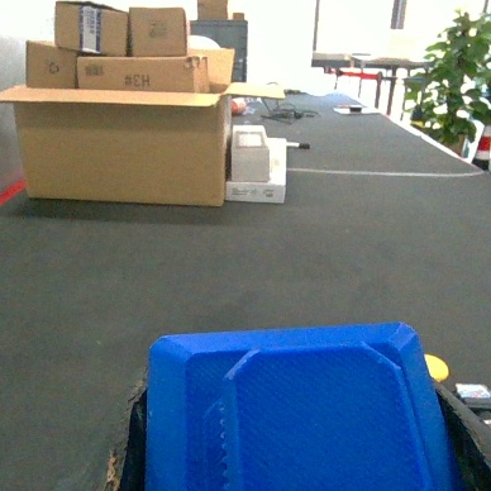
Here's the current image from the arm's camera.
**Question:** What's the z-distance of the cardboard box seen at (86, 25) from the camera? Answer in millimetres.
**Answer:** about 1067 millimeters

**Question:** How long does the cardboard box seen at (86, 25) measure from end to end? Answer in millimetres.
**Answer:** about 147 millimeters

